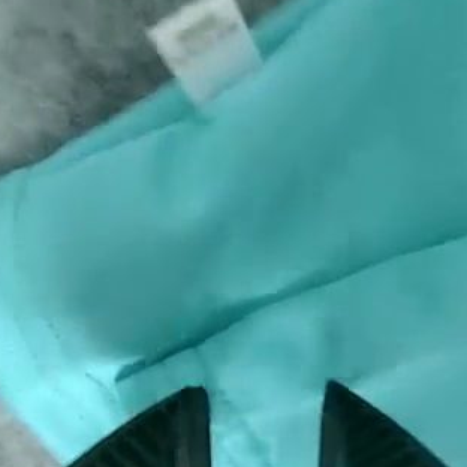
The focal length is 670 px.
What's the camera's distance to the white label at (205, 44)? 12.5 cm
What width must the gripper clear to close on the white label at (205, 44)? 1.6 cm
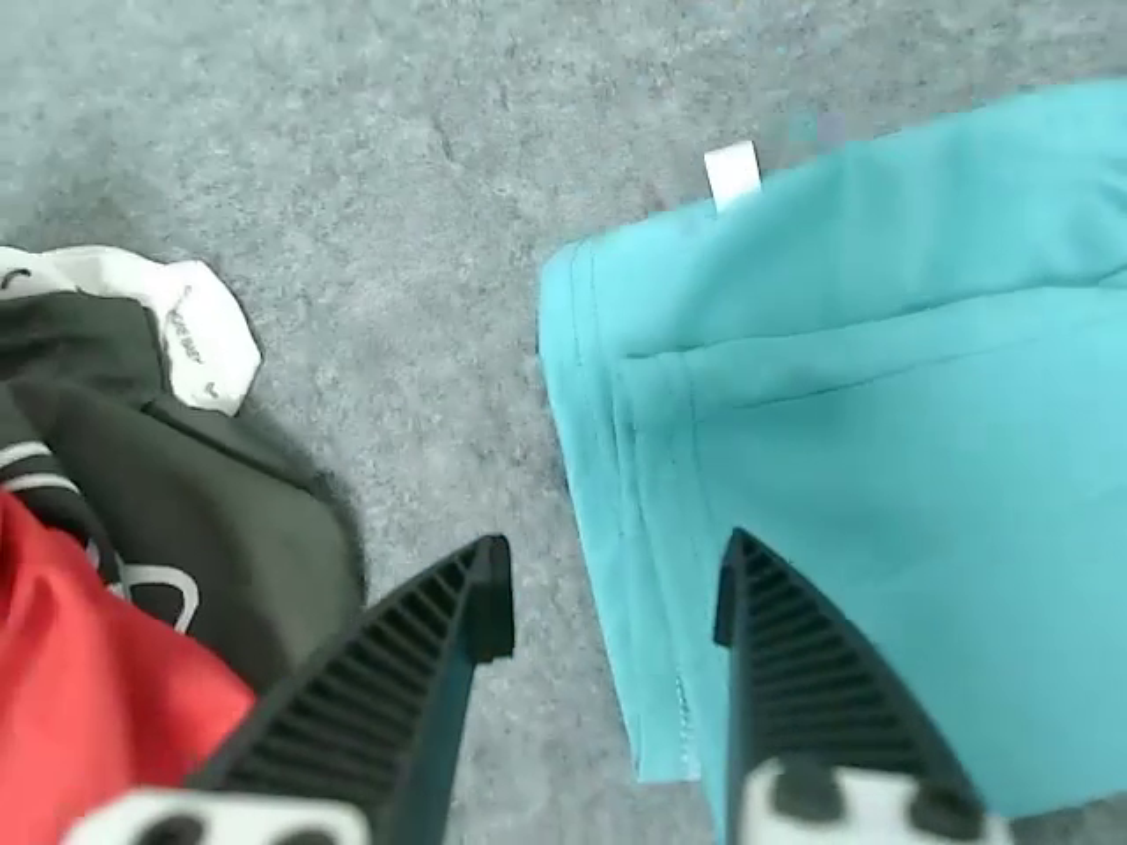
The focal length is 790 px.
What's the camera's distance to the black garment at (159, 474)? 22.9 cm
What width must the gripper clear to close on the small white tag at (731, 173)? 1.5 cm
